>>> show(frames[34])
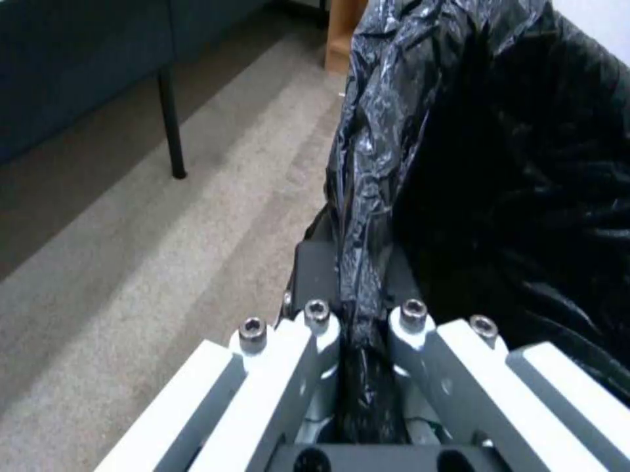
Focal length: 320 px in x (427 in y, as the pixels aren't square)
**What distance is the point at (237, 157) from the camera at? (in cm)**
About 75.4 centimetres

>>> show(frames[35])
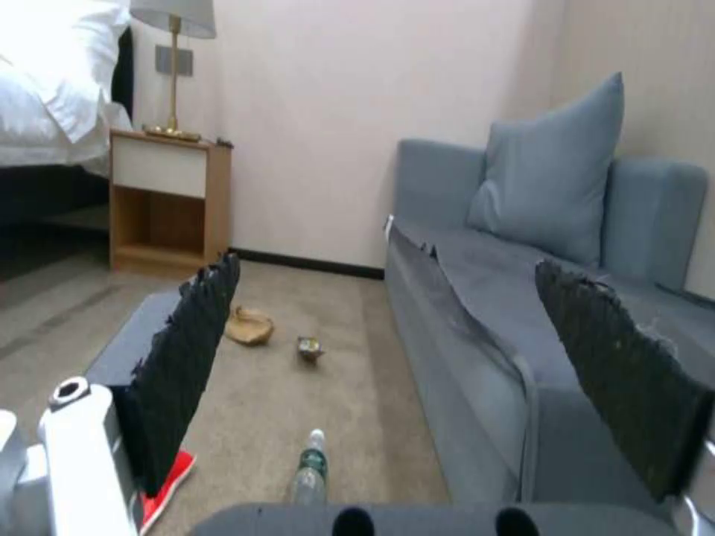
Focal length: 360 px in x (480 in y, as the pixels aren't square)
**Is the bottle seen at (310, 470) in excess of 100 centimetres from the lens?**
No

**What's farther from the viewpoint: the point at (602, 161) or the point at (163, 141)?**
The point at (163, 141)

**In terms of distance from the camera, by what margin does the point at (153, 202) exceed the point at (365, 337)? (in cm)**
About 43.9 centimetres

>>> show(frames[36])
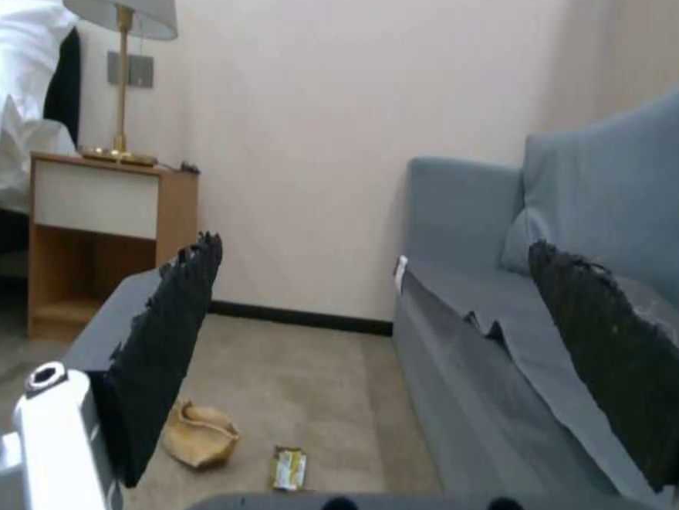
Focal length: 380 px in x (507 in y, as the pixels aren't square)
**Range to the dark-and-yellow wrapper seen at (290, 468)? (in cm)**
About 80.5 centimetres

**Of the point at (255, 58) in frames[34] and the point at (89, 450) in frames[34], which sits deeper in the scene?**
The point at (255, 58) in frames[34]

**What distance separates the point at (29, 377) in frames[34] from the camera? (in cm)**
About 41.7 centimetres

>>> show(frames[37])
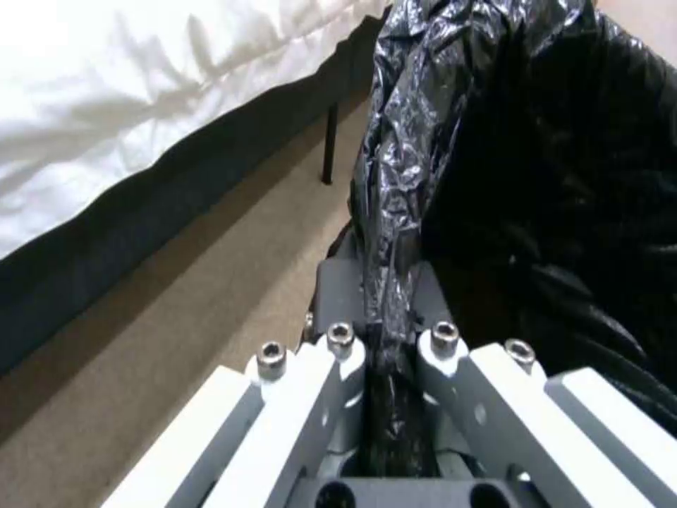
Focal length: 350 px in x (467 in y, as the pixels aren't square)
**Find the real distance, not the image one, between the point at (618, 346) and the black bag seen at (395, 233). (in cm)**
About 17.0 centimetres

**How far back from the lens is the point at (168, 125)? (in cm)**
About 33.0 centimetres

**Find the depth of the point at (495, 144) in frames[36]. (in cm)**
About 156.0 centimetres

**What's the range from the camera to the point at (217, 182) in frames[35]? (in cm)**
About 161.9 centimetres

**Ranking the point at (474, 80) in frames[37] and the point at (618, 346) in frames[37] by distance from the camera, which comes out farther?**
The point at (618, 346) in frames[37]

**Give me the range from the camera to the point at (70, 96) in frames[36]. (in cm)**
About 147.2 centimetres

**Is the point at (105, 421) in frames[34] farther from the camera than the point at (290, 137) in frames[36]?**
No

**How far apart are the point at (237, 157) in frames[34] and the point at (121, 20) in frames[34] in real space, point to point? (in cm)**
About 33.6 centimetres

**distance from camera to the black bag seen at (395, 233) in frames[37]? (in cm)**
About 10.6 centimetres

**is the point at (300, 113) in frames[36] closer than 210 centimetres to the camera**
Yes

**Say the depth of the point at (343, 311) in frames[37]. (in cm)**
About 10.4 centimetres

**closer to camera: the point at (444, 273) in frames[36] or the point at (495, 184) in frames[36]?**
The point at (444, 273) in frames[36]

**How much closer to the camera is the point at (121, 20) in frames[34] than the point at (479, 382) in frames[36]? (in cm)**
15.2 centimetres

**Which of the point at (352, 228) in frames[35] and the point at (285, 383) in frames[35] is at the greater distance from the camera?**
The point at (352, 228) in frames[35]

